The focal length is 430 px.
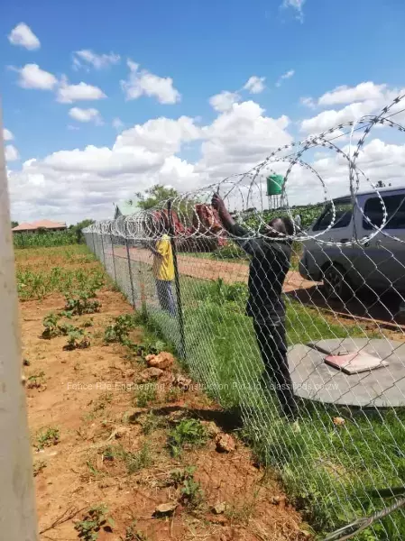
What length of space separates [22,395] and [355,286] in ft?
25.7

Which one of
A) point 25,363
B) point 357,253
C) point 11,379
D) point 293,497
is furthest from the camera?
point 357,253

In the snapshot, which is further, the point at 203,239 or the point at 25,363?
the point at 25,363

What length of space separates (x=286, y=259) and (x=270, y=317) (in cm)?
50

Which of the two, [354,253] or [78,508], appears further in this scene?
[354,253]

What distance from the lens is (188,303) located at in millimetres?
5734

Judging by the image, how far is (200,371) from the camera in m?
4.63

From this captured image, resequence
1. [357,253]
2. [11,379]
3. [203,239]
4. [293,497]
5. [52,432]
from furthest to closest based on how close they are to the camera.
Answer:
1. [357,253]
2. [203,239]
3. [52,432]
4. [293,497]
5. [11,379]

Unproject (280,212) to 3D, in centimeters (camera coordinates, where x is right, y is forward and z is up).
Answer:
(58, 318, 43)

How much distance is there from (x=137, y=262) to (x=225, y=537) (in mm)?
6153

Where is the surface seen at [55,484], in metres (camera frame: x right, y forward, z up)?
(-1.08, 3.15, -1.58)

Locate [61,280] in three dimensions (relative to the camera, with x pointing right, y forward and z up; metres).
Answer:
(-4.85, 14.73, -0.36)

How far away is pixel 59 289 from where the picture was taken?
12.9 metres

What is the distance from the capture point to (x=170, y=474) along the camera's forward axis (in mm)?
3049

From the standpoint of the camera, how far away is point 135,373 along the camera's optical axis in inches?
204

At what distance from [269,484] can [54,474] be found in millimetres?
1634

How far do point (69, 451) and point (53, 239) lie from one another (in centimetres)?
5226

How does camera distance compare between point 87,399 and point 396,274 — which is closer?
point 87,399

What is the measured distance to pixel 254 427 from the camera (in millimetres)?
3430

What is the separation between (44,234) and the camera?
56.7 m

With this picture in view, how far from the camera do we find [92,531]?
2584 mm

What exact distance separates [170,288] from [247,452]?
363cm

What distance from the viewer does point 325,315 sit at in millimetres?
7316
